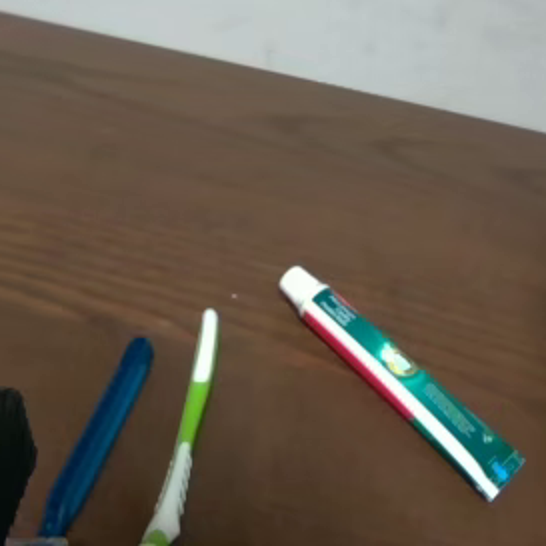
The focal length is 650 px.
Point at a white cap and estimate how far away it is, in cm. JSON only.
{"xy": [299, 283], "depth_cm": 34.3}
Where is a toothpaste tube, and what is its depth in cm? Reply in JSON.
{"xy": [475, 449], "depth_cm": 28.6}
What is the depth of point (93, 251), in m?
0.358
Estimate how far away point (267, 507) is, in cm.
25.5
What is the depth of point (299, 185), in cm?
45.8
